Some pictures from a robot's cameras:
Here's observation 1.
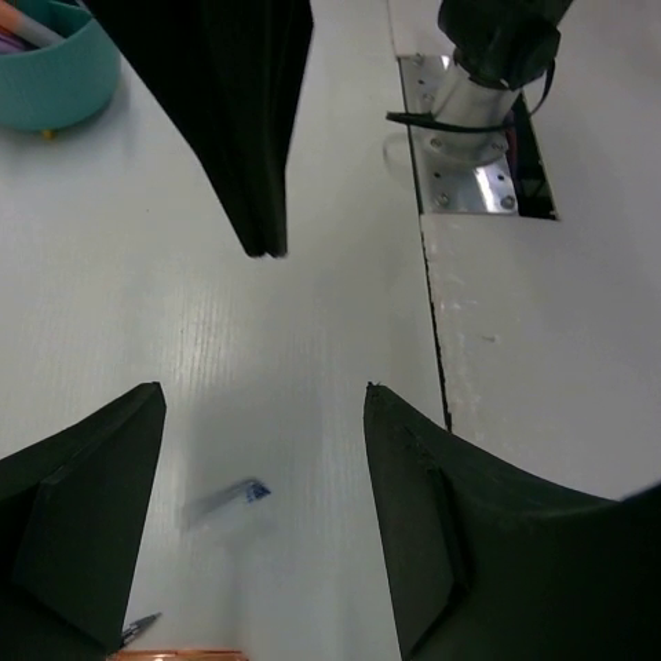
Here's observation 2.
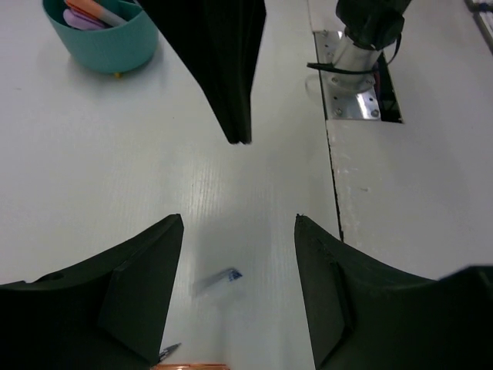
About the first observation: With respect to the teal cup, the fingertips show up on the right side of the frame.
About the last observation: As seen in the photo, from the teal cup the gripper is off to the right.
